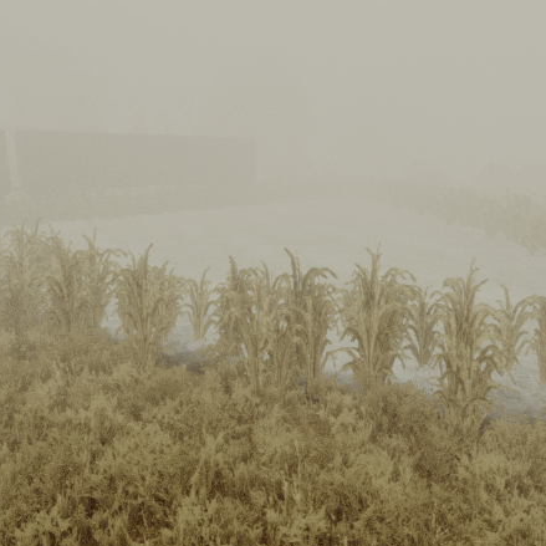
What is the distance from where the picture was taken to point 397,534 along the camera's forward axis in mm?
3420

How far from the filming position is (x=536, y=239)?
14509 mm

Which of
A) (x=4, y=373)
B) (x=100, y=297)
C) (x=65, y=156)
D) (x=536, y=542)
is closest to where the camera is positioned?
(x=536, y=542)

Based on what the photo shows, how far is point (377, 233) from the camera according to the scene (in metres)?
20.5

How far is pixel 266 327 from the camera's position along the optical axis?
221 inches

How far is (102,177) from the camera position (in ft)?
87.7

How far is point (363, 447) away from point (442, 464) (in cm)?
81

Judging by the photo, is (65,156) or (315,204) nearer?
(65,156)

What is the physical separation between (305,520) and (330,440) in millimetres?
1171

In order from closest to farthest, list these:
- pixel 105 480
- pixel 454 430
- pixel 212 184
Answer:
pixel 105 480 → pixel 454 430 → pixel 212 184

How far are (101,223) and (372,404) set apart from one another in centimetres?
2430

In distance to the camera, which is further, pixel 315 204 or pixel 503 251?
pixel 315 204

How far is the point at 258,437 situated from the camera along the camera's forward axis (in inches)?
180

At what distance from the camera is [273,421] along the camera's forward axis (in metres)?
4.73

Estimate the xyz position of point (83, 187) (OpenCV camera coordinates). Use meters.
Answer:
(-13.03, -5.97, 26.09)

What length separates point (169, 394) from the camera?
525 centimetres

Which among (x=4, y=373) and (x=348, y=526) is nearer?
(x=348, y=526)

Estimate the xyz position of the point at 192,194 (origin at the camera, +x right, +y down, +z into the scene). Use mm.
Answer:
(-6096, -5964, 28958)

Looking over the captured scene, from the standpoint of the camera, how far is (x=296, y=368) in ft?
19.6

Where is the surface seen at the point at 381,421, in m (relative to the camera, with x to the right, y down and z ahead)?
(1.27, 1.73, 5.05)
